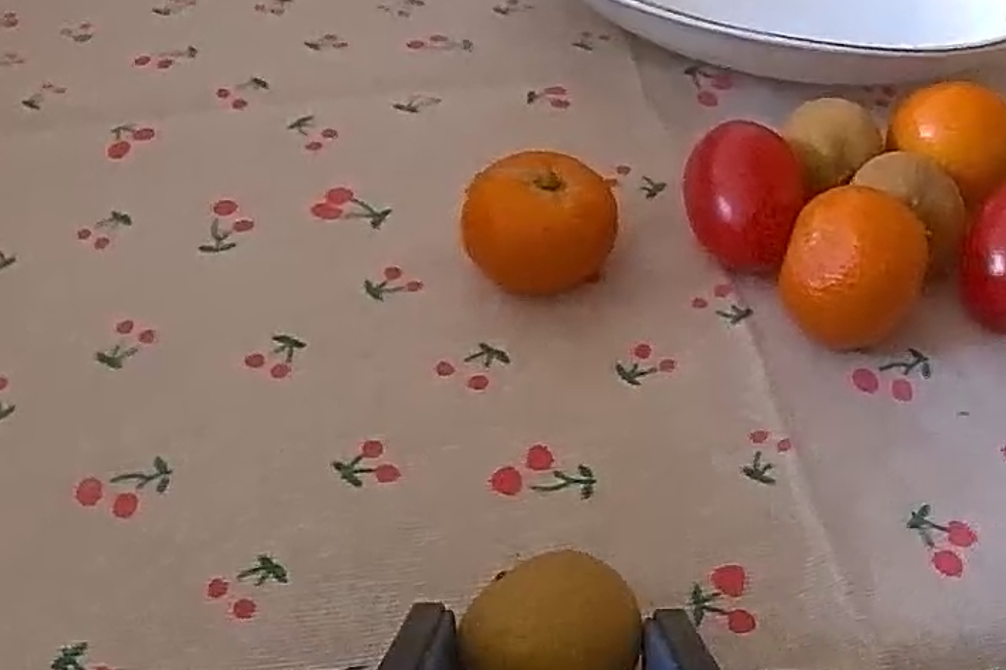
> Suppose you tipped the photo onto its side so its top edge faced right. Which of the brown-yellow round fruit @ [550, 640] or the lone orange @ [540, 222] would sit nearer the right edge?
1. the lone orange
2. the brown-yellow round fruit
1
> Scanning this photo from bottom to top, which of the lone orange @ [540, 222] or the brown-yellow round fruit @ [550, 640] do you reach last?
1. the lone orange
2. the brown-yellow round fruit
1
